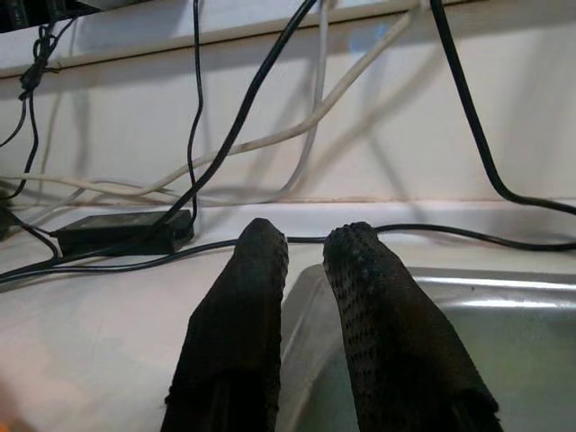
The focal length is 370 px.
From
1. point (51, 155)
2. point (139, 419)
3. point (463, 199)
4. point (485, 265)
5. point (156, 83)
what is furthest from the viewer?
point (51, 155)

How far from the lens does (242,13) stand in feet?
0.994

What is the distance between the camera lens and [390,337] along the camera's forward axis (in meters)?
0.063

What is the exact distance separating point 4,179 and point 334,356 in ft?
1.602

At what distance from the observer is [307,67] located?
0.328 meters

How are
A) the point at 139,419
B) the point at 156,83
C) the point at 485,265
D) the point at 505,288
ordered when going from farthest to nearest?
the point at 156,83 > the point at 485,265 > the point at 505,288 > the point at 139,419

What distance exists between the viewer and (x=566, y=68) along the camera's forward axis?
0.273m

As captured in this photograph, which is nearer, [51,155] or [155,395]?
[155,395]

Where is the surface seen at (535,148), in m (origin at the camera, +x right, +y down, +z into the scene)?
(0.202, -0.051, 0.294)

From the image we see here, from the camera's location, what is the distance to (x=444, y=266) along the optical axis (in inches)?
11.12

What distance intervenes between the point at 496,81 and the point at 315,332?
0.794 feet

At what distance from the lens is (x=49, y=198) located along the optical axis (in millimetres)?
470

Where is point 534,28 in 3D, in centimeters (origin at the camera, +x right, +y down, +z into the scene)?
(18.4, -13.7, 27.1)

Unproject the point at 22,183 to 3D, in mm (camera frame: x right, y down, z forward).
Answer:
(-336, -35, 453)

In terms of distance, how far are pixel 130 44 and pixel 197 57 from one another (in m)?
0.079

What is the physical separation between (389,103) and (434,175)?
7.6cm

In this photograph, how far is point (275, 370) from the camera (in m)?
0.066

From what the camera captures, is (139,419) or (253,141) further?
(253,141)

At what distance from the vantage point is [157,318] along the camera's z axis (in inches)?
9.90

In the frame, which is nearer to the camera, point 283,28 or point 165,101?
point 283,28

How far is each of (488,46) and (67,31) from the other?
390mm

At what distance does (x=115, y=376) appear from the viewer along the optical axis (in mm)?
197

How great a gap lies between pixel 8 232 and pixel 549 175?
0.609 m
